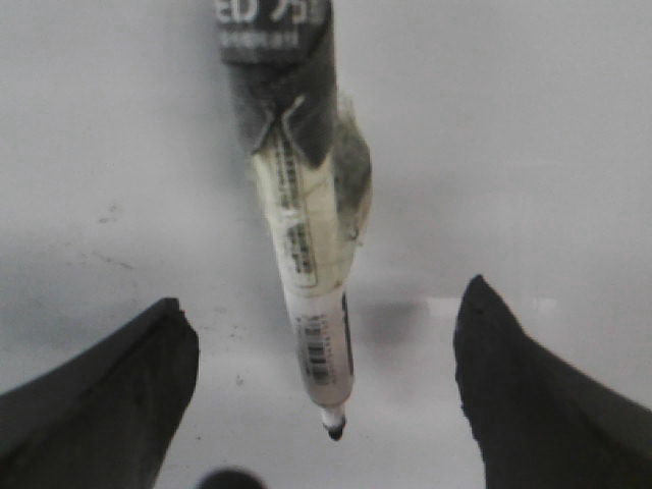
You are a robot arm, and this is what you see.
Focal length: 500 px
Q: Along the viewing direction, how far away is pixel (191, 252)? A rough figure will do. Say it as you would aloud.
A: One hundred thirty-three millimetres
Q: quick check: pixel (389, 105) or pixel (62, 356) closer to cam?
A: Pixel (389, 105)
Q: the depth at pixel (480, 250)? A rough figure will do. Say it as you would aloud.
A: One hundred thirty-five millimetres
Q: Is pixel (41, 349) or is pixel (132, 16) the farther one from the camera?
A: Pixel (41, 349)
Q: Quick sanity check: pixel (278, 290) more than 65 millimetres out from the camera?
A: Yes
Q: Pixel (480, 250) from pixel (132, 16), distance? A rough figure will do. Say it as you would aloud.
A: One hundred millimetres
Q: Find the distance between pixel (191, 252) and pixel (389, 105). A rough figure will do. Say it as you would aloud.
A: Sixty-four millimetres
